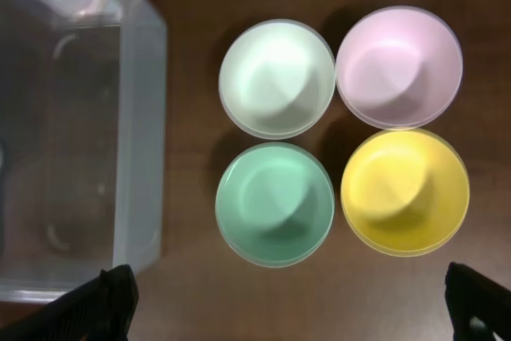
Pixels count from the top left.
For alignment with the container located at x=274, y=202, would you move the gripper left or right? Confirmed: left.
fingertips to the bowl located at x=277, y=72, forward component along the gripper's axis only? 30 cm in the pointing direction.
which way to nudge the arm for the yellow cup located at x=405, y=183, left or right Looks like right.
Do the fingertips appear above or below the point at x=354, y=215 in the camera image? In the camera image, the fingertips are below the point at x=354, y=215.
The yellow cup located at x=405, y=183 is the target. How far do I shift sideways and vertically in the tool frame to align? It's 13 cm right and 8 cm down in the gripper's frame.
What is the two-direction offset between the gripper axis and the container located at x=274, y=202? In the gripper's own frame, pointing the fingers straight at the container located at x=274, y=202 calls for a shift of 1 cm left and 11 cm down.
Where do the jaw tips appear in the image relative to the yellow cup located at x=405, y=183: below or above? In the image, the jaw tips are below the yellow cup located at x=405, y=183.
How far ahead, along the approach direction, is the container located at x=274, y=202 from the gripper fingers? 23 cm in the pointing direction.
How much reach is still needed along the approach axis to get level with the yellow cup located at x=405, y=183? I'd say 23 cm.
